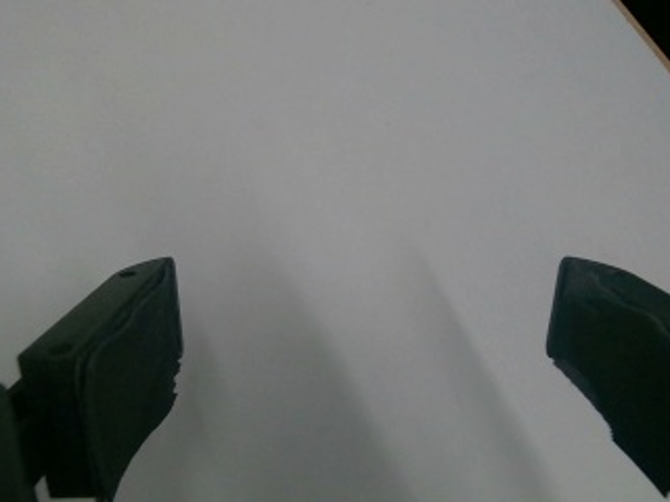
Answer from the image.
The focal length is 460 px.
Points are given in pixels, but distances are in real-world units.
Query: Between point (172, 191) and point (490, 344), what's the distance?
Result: roughly 0.114 m
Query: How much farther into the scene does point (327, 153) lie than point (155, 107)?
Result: roughly 0.022 m
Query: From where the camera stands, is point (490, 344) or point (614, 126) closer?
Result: point (490, 344)
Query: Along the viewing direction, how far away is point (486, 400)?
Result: roughly 0.144 m
